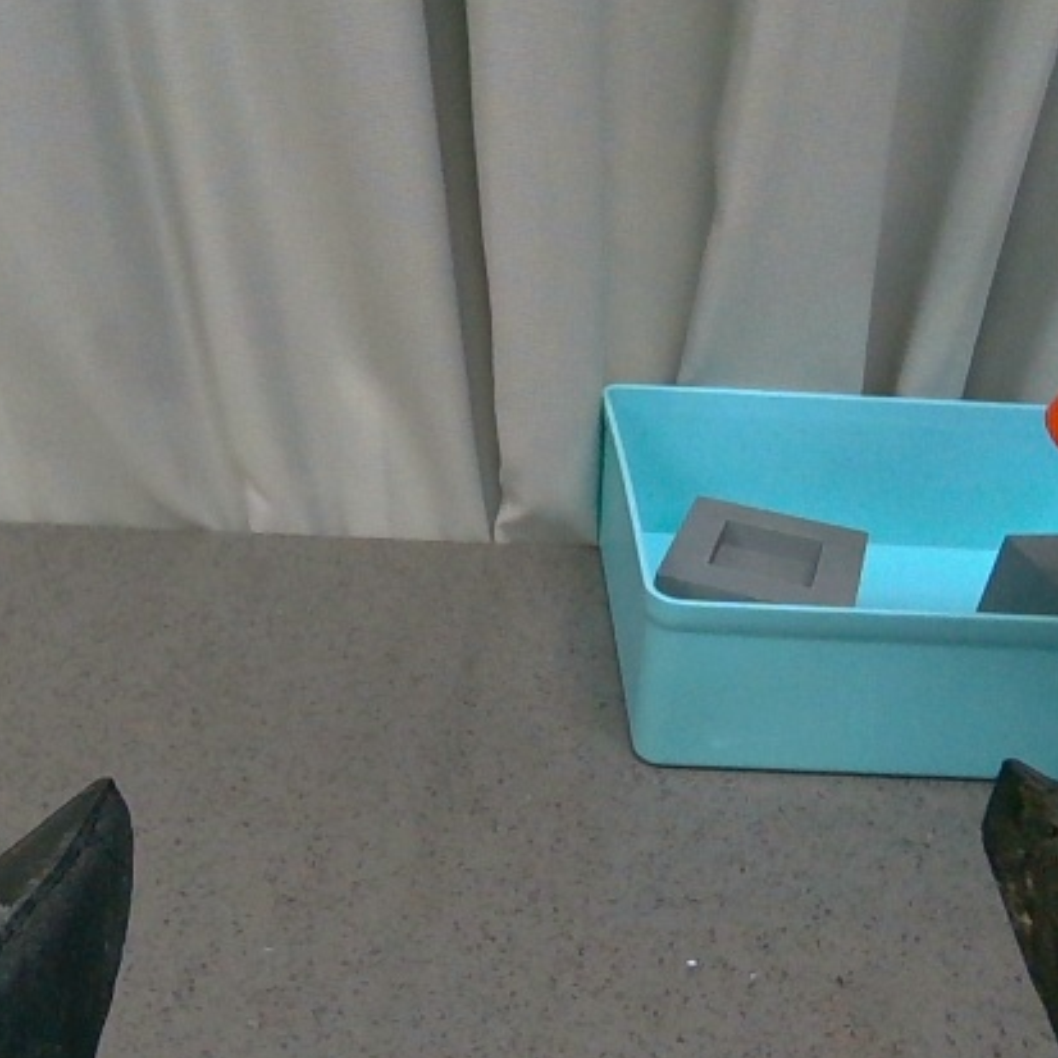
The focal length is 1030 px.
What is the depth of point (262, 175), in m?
0.555
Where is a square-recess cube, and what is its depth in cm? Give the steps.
Pixel: (739, 552)
Endpoints: (673, 543), (859, 578)
Apparent size = sqrt((859 - 673)^2 + (578 - 543)^2) = 189 px
True size ≈ 8.9 cm
Distance = focal length * true size / apparent size = 1030 * 8.9 / 189 = 48.5 cm
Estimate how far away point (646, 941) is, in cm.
40.5
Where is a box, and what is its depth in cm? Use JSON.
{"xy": [903, 680], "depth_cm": 44.6}
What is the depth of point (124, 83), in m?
0.536
